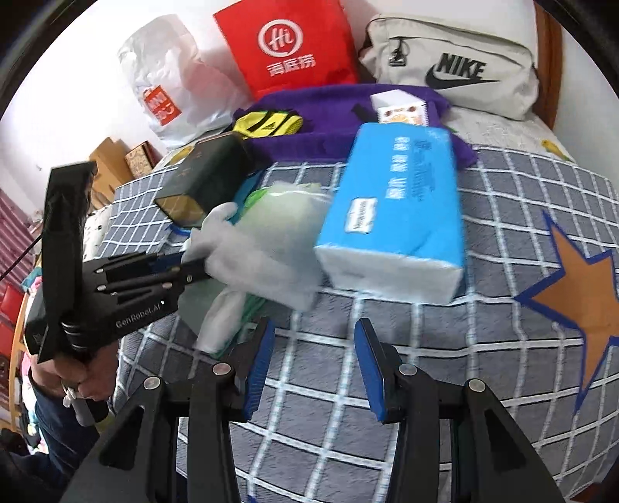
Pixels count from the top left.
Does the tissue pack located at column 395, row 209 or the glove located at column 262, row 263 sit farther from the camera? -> The glove.
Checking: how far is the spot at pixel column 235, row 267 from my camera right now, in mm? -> 170 mm.
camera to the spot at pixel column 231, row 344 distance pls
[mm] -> 177 mm.
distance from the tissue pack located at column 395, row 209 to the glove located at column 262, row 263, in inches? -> 3.9 in.
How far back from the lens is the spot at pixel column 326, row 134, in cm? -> 23.9 cm.
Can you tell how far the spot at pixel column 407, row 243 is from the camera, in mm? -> 123 mm.
